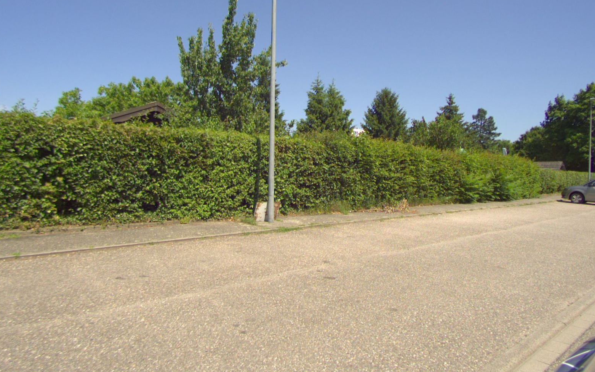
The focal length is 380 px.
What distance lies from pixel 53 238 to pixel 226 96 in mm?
7115

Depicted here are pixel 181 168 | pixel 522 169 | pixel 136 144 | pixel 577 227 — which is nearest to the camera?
pixel 136 144

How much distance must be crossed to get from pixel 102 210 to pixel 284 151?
534cm

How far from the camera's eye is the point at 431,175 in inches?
655

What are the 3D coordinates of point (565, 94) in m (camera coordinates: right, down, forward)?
(38.14, -12.58, 56.58)

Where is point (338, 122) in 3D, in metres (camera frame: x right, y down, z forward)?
(3.96, -6.06, 37.64)

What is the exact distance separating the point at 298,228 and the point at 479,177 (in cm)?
1296

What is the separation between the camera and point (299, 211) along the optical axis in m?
11.2

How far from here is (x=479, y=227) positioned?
10795 millimetres

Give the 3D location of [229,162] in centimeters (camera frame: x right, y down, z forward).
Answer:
(-171, -56, 938)

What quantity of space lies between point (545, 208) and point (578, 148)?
144 feet

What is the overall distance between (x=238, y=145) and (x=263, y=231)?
2.43m

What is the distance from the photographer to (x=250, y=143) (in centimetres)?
977

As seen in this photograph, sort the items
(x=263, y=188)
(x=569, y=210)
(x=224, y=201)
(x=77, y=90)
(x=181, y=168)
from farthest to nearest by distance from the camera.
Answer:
(x=77, y=90)
(x=569, y=210)
(x=263, y=188)
(x=224, y=201)
(x=181, y=168)

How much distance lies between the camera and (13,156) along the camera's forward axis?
21.1 feet

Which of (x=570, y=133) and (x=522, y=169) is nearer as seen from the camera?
(x=522, y=169)

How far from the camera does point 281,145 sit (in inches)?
418

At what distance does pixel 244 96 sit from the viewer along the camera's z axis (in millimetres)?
12916

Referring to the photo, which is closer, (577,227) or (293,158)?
(293,158)

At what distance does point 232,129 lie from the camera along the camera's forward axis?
10.6 meters

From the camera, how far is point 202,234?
7397mm

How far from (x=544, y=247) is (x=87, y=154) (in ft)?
31.3
